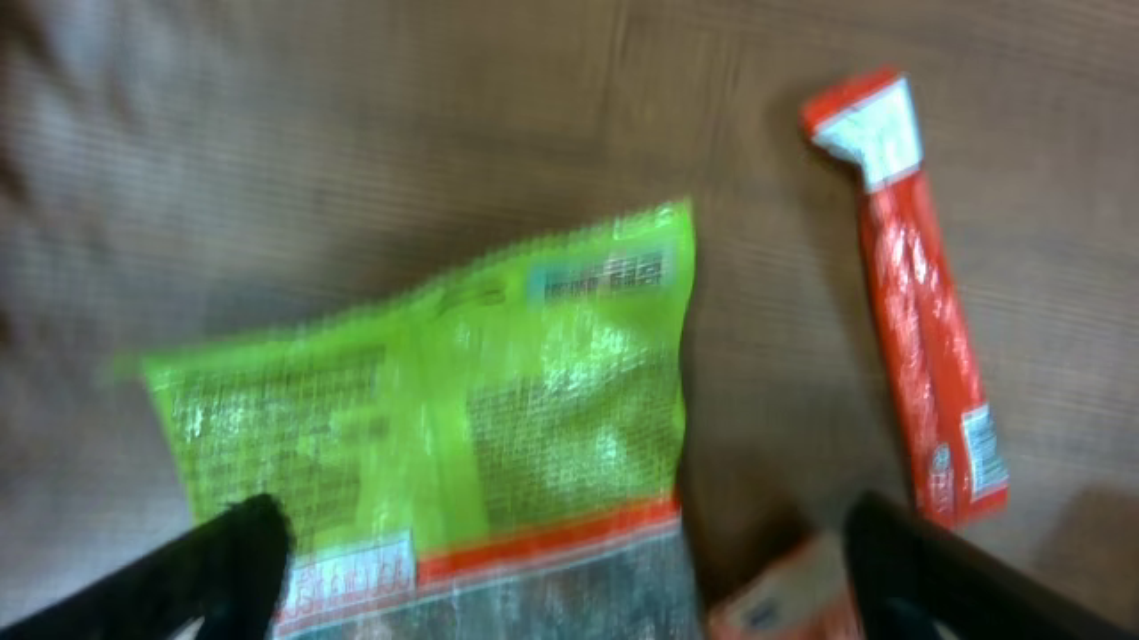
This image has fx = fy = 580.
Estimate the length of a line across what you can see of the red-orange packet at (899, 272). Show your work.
True size ≈ 15.3 cm
Edges: (850, 82), (963, 521)
Apparent size = √((963 − 850)² + (521 − 82)²) = 453 px
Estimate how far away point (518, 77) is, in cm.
17.2
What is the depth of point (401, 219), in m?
0.169
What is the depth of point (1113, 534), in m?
0.215
